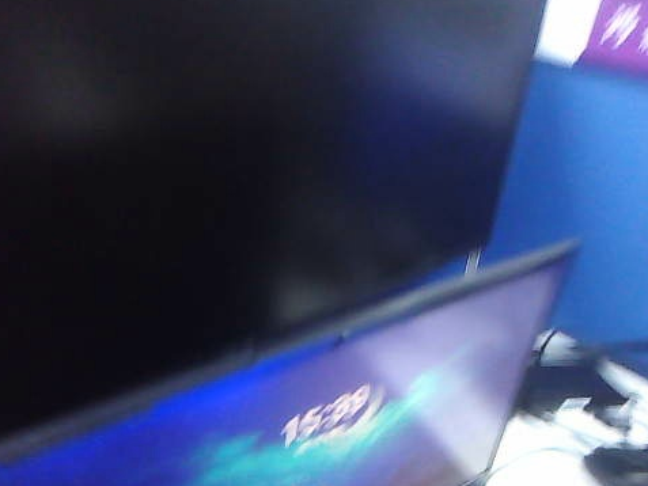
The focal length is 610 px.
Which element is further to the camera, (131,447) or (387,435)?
(387,435)

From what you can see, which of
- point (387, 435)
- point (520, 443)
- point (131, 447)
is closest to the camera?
point (131, 447)

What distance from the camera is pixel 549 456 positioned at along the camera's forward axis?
1.819ft

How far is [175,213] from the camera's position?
1.203ft

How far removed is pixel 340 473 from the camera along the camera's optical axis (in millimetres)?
349

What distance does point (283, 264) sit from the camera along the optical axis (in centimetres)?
44.4

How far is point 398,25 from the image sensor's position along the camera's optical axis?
1.345ft

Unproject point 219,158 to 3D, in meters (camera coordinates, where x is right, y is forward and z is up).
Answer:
(-0.061, 0.367, 0.050)

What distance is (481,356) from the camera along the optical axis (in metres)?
0.377

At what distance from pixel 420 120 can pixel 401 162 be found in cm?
3.5

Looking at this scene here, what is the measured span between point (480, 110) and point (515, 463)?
31.6cm

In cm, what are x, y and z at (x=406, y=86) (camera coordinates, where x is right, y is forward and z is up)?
(6.0, 44.1, 11.3)

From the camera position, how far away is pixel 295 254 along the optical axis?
0.447 m

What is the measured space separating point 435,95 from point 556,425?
0.349m

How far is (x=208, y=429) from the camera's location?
0.271 metres

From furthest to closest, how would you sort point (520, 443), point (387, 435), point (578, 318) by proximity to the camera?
point (578, 318), point (520, 443), point (387, 435)

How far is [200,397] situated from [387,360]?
10.5 cm

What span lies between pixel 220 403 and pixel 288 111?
191 mm

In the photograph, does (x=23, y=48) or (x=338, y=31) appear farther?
(x=338, y=31)

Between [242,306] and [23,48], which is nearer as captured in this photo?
[23,48]

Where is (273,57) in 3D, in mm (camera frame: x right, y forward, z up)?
(-29, 360, 107)

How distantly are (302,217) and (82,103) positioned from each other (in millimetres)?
170

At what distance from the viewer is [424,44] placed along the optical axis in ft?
1.423
